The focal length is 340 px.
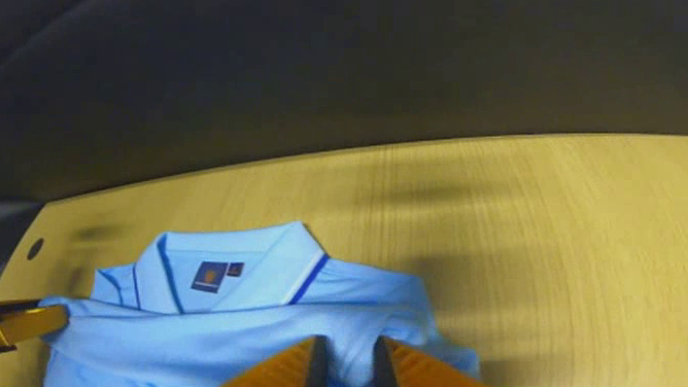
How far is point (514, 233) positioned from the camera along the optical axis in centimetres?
21.0

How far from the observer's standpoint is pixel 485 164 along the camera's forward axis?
0.267m

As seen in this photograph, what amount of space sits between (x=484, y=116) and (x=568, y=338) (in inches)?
8.36

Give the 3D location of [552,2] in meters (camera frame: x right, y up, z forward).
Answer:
(0.139, 0.150, 0.153)

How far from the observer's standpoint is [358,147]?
1.047 feet

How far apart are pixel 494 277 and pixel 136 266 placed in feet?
1.004

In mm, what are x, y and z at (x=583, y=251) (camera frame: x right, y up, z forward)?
(167, -43, 181)

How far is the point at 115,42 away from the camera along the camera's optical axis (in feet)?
0.619

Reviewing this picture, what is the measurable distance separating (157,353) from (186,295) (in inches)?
2.60

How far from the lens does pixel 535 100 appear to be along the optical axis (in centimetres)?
23.8

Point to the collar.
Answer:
(269, 262)

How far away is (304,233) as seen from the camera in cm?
23.9

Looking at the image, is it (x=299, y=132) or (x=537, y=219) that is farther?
(x=299, y=132)

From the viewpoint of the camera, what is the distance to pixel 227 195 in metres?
0.326

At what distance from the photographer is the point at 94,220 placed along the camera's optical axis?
37.4cm

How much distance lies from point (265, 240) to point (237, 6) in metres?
0.198

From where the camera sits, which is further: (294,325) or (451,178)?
(451,178)
